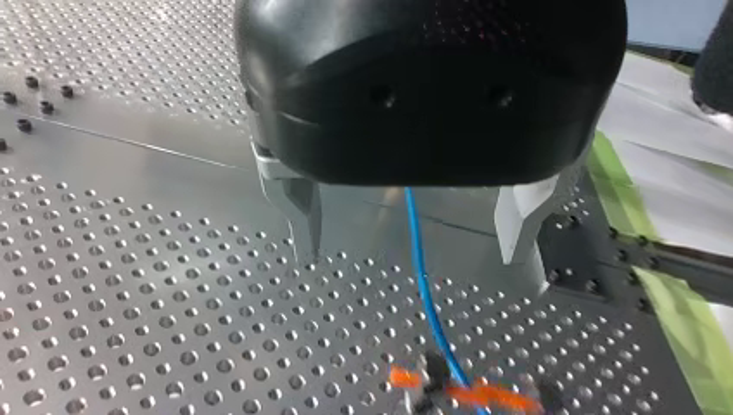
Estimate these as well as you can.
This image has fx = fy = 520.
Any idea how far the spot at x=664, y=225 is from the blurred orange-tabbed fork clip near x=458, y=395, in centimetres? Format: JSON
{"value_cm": 33.5}
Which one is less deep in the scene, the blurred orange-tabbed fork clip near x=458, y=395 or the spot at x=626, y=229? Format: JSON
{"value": "blurred orange-tabbed fork clip near x=458, y=395"}
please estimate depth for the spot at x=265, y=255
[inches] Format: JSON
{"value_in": 14.2}
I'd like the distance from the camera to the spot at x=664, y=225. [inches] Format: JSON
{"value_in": 20.6}
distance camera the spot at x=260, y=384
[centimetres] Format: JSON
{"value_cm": 28.5}
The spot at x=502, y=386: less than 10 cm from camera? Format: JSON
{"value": false}
